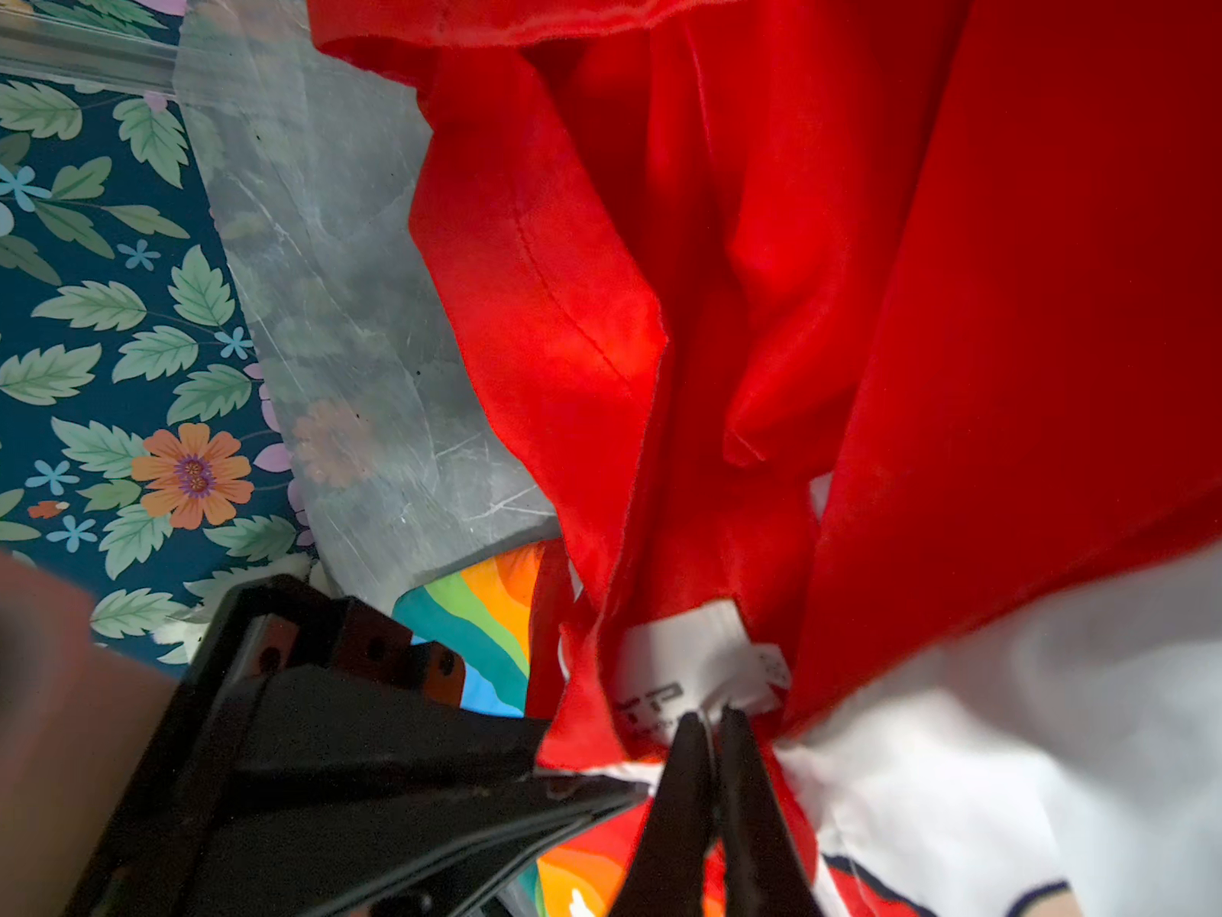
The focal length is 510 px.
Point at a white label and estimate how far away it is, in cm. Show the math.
Position in the image: (692, 663)
Edge pixels: (613, 697), (773, 645)
Size in pixels = √((773 − 613)² + (697 − 645)²) = 168 px
Real size ≈ 3.3 cm
Depth = focal length × real size / size in pixels = 510 × 3.3 / 168 = 10.0 cm
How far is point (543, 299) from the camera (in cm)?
10.8
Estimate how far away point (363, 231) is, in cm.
29.9
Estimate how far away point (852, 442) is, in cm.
8.3
